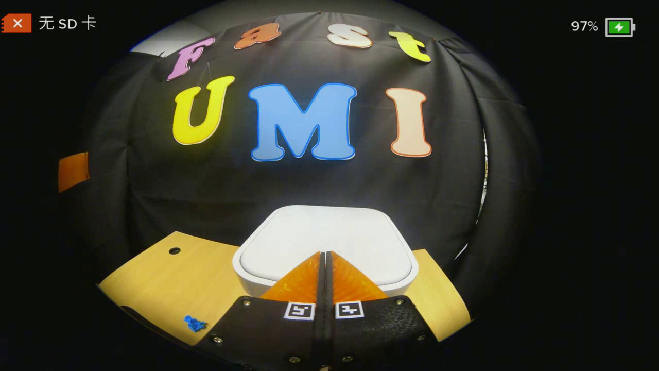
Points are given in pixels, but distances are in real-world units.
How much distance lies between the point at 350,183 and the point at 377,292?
463mm

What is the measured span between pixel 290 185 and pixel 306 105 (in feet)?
0.971

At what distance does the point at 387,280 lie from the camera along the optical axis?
0.419 feet

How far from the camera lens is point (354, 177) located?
1.724 feet

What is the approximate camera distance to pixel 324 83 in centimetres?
42.9

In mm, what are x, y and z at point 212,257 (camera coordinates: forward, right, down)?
(434, -419, 280)

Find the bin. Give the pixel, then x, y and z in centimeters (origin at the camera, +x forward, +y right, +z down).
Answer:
(247, 275), at (12.3, -7.7, 9.4)

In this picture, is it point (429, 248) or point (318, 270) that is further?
point (429, 248)

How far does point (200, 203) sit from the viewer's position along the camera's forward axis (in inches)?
19.62

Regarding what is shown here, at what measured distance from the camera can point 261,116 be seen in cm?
44.2

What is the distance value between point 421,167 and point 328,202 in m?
0.365

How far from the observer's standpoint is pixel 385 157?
1.679ft

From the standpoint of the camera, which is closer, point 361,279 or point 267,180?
point 361,279

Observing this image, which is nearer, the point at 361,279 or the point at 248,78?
the point at 361,279

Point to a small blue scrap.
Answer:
[195, 323]

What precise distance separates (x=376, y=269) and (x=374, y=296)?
0.077 metres

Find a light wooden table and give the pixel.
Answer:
(170, 278)

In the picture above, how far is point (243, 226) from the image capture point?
552 mm

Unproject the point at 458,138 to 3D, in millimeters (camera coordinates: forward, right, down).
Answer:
(474, 525, -234)

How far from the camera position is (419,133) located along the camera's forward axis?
0.487m
